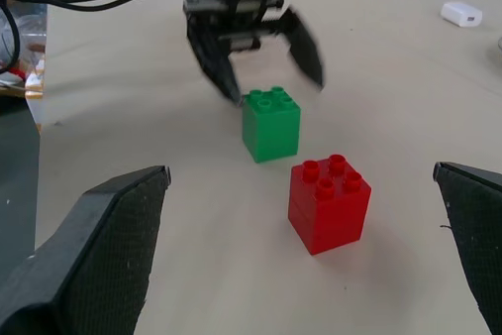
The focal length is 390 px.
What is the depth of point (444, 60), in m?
0.453
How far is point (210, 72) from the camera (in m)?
0.287
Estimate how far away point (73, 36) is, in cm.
44.4
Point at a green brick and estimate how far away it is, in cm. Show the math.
Position in the image: (270, 114)
Edge pixels: (271, 89), (271, 160)
Span in pixels = 160 - 89 = 71 px
True span: about 4.9 cm
Distance from the camera = focal length * true span / span in pixels = 390 * 4.9 / 71 = 26.9 cm
